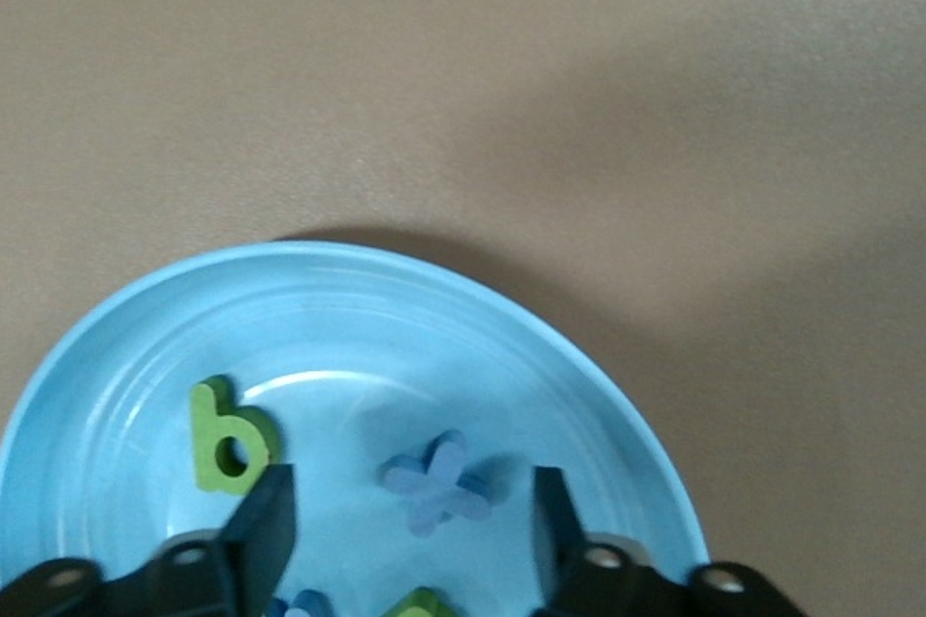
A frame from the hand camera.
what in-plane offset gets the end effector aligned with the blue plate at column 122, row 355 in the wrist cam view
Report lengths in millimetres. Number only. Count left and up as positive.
(82, 40)
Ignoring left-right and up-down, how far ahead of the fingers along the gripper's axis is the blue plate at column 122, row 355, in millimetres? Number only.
16
